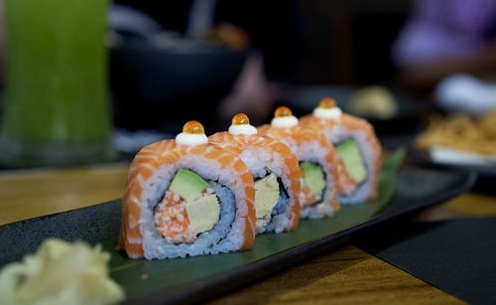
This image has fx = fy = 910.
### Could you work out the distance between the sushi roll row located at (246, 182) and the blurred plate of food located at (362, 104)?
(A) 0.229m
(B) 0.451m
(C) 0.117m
(B)

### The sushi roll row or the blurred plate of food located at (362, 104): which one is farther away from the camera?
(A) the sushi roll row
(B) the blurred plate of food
(B)

